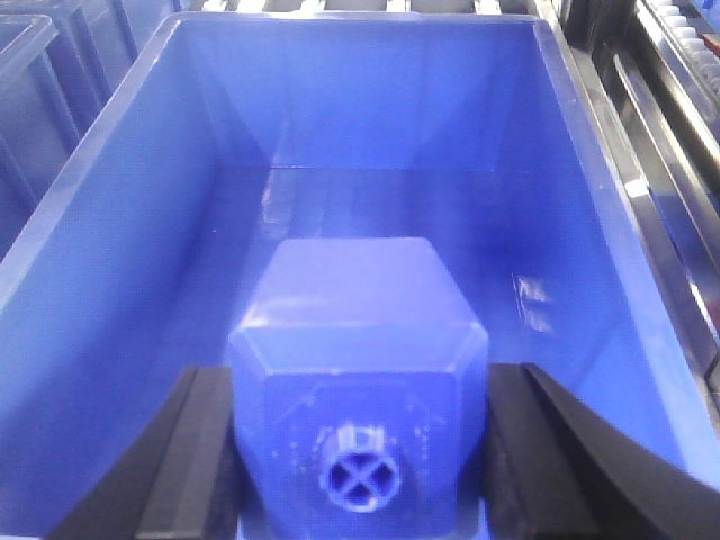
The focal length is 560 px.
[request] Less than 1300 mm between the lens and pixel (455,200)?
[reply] yes
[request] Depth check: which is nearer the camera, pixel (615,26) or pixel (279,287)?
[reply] pixel (279,287)
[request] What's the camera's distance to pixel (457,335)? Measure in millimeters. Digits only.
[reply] 87
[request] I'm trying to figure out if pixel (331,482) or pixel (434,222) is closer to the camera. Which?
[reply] pixel (331,482)
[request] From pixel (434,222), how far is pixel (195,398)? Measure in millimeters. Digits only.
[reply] 479
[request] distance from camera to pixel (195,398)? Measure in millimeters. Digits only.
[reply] 95
